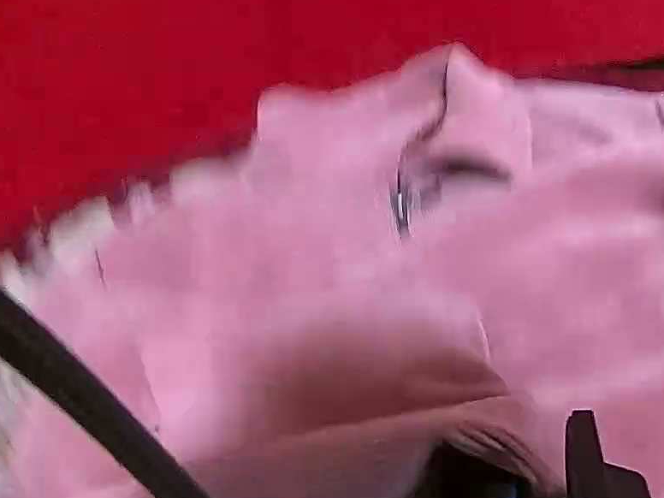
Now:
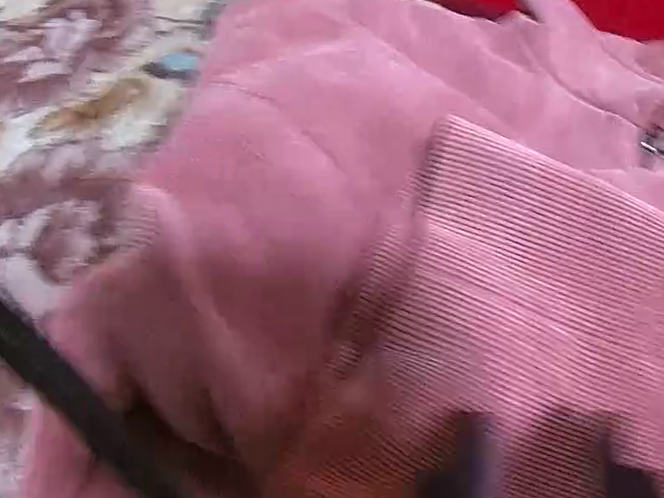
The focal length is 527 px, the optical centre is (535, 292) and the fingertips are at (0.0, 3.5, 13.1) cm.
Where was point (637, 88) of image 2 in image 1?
[377, 147]
